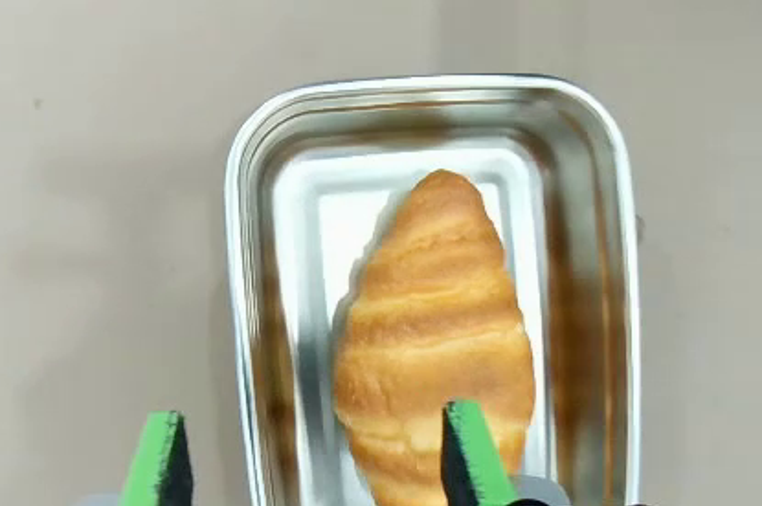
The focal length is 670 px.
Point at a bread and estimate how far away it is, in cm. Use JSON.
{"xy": [432, 336], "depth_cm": 20.6}
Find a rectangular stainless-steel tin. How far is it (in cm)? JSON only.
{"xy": [325, 158], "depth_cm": 24.9}
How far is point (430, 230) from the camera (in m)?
0.216
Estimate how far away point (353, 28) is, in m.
0.248
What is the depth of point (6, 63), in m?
0.243
